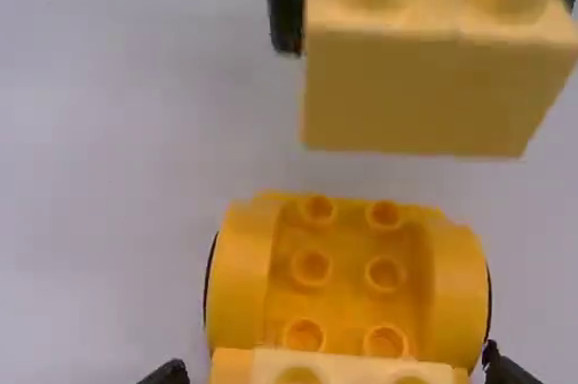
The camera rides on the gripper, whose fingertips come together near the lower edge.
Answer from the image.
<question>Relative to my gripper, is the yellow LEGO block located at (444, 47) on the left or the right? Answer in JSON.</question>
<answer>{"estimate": "right"}</answer>
